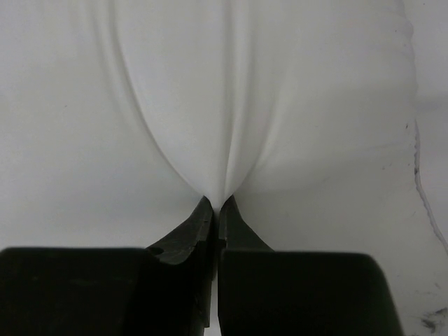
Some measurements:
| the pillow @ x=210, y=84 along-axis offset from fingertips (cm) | 6.3 |
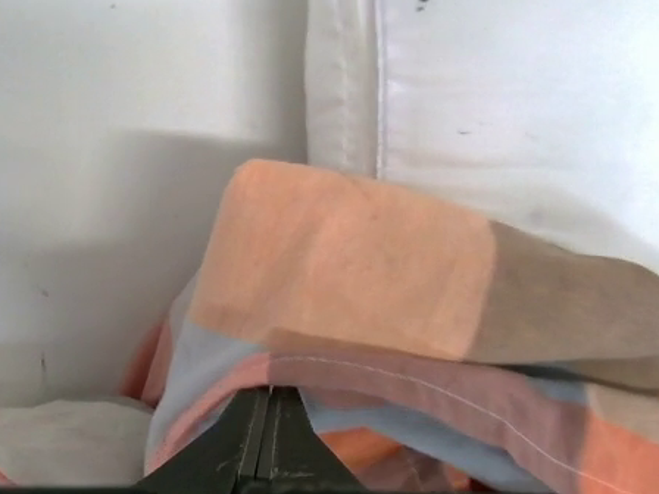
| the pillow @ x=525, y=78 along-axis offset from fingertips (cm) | 9.4 |
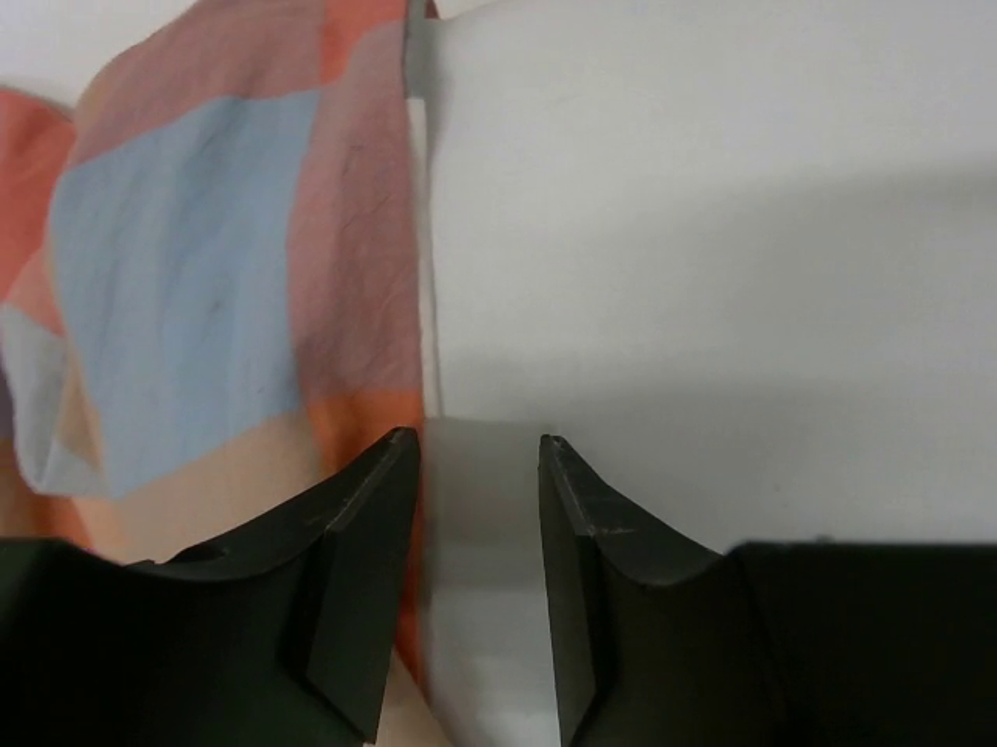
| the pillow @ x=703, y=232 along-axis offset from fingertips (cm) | 3.6 |
